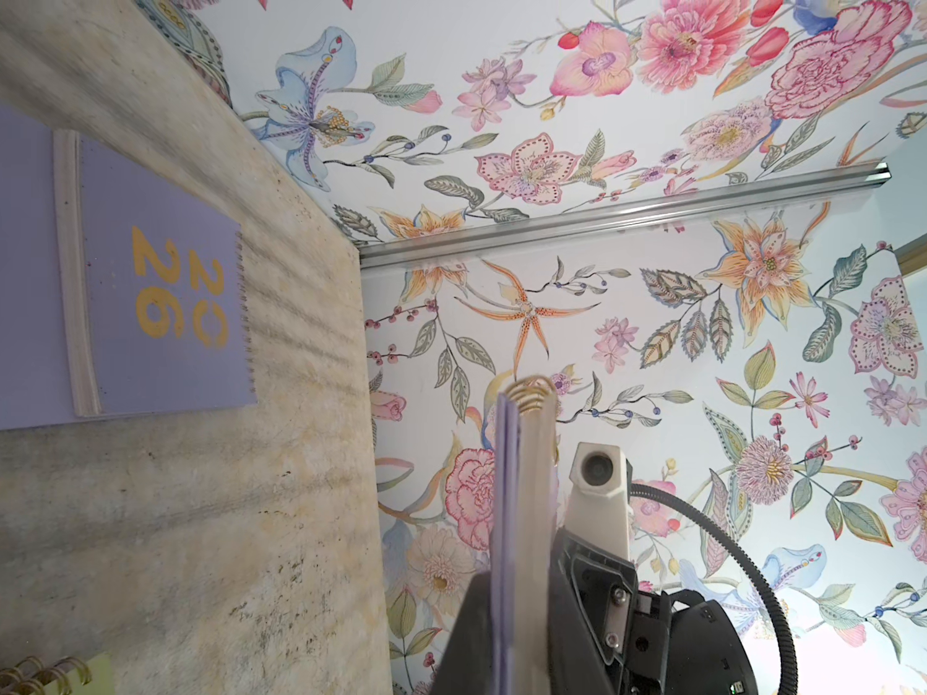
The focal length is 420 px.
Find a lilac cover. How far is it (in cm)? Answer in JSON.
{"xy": [156, 375], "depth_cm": 26.3}
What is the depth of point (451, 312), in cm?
75.4
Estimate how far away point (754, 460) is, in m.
0.69
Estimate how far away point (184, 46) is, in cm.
36.7
